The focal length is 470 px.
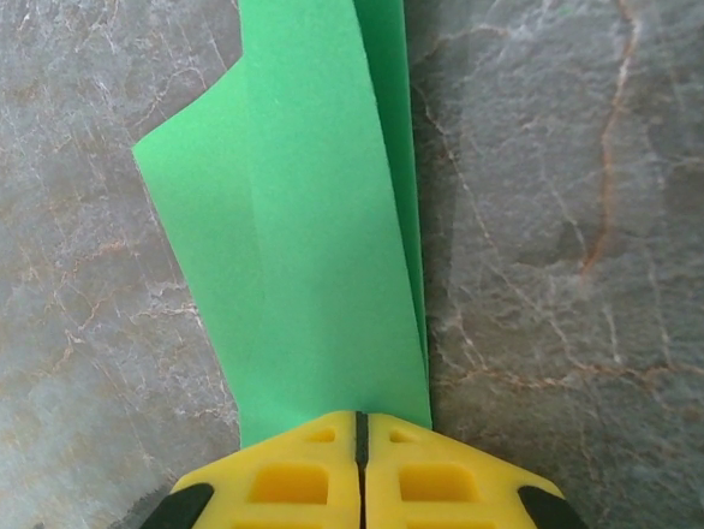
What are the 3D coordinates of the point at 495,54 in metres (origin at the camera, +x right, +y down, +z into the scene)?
(0.019, -0.028, 0.060)

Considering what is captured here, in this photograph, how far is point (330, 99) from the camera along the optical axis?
74mm

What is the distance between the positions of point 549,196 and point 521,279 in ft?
0.041

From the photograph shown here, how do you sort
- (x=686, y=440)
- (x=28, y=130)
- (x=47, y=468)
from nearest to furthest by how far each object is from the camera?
1. (x=686, y=440)
2. (x=28, y=130)
3. (x=47, y=468)

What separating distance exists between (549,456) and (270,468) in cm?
4.3

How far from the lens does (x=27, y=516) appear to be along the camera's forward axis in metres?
0.298

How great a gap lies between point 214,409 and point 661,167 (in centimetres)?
11.6

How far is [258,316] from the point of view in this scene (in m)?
0.102

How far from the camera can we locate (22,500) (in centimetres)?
29.5

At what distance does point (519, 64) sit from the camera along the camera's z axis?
0.059m

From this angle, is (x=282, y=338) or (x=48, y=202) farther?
(x=48, y=202)

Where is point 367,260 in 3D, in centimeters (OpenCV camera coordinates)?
(0.3, -0.1, 8.0)

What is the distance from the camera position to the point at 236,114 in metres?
0.090

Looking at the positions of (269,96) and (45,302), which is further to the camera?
(45,302)

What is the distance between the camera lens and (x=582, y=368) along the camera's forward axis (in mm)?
65

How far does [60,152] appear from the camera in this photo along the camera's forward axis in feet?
0.463

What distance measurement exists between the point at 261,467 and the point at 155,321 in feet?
0.258

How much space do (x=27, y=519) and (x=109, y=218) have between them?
27.5 cm

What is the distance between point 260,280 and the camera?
3.86 inches

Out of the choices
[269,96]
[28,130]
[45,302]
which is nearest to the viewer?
[269,96]

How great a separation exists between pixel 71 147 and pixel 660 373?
15.1 cm

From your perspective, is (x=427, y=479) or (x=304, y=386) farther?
(x=304, y=386)

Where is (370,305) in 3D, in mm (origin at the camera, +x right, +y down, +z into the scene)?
(3, 7, 83)
